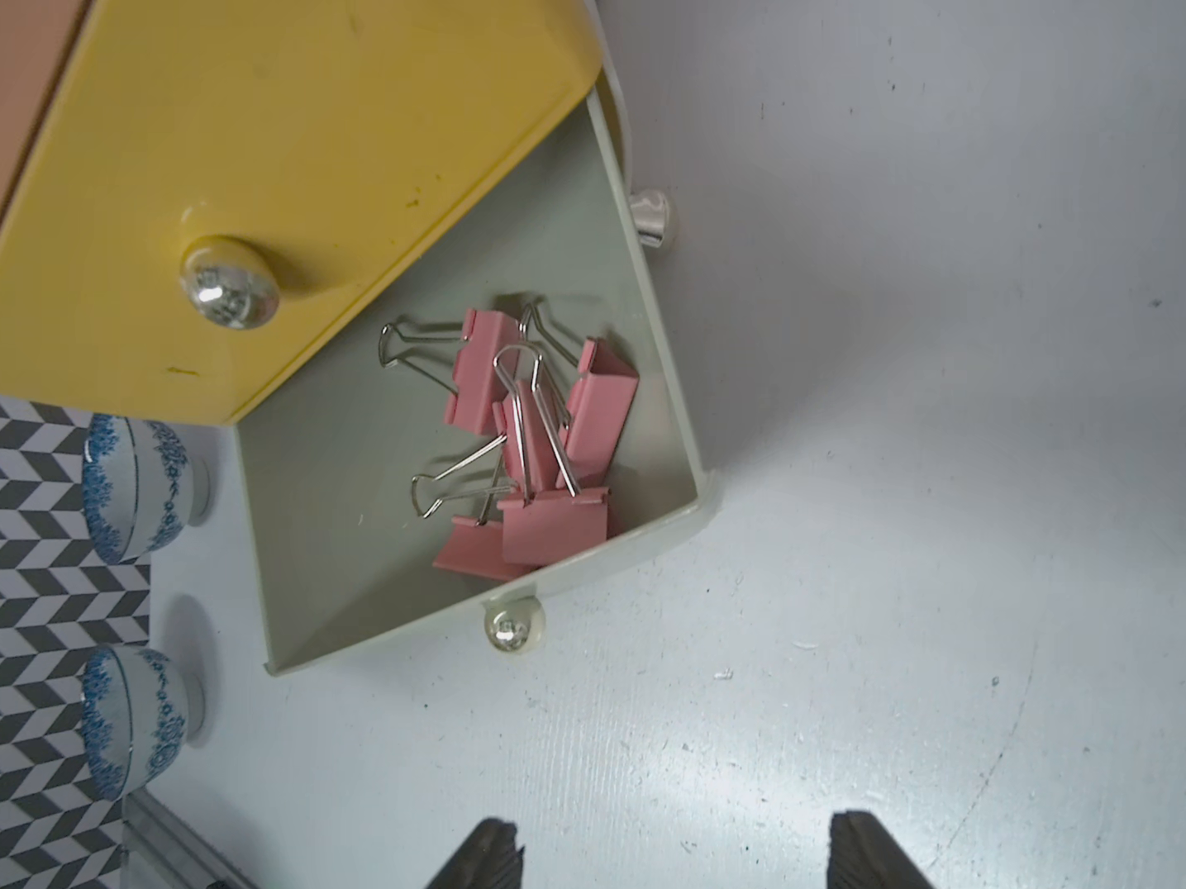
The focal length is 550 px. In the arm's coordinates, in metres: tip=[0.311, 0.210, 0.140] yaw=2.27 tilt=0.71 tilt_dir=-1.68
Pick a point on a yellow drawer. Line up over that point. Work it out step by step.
Yellow drawer: at (285, 171)
Going straight down, the gripper lands at: (812, 671)
Error right in the picture ≈ -0.098 m
Error up in the picture ≈ 0.131 m
Picture right, in the arm's axes = (cos(yaw), sin(yaw)) = (cos(2.27), sin(2.27)) = (-0.644, 0.765)
Picture up, in the arm's axes = (-sin(yaw), cos(yaw)) = (-0.765, -0.644)
Move = error right × picture right + error up × picture up = -0.098 × (-0.644, 0.765) + 0.131 × (-0.765, -0.644) = (-0.037, -0.159) m
Goal = tip + move = (0.311, 0.210) + (-0.037, -0.159) = (0.274, 0.051) m
Distance to move = √((-0.037)² + (-0.159)²) = 0.163 m
Lined up before moving (within 0.02 m)? 0.163 ≥ 0.02, so no
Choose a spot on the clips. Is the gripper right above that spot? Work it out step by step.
Clips: at (541, 415)
Going straight down, the gripper lands at: (812, 671)
Error right in the picture ≈ -0.099 m
Error up in the picture ≈ 0.091 m
Picture right, in the arm's axes = (cos(yaw), sin(yaw)) = (cos(2.27), sin(2.27)) = (-0.644, 0.765)
Picture up, in the arm's axes = (-sin(yaw), cos(yaw)) = (-0.765, -0.644)
Move = error right × picture right + error up × picture up = -0.099 × (-0.644, 0.765) + 0.091 × (-0.765, -0.644) = (-0.006, -0.134) m
Goal = tip + move = (0.311, 0.210) + (-0.006, -0.134) = (0.305, 0.076) m
Distance to move = √((-0.006)² + (-0.134)²) = 0.134 m
Lined up (within 0.02 m)? 0.134 ≥ 0.02, so no
